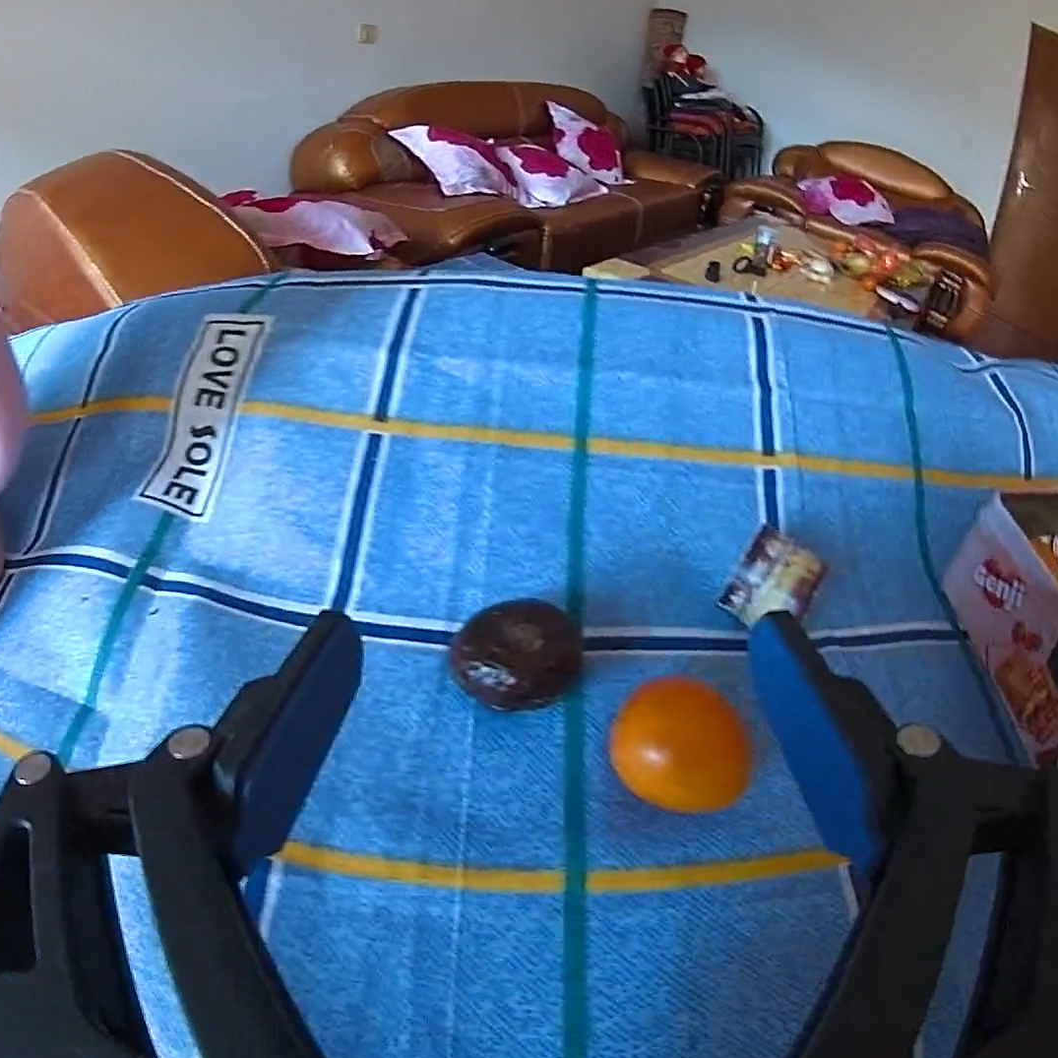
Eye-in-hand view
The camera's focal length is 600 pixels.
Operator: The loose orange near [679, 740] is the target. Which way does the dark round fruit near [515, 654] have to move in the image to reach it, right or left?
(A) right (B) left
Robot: A
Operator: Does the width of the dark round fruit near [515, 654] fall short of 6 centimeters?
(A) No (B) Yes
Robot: B
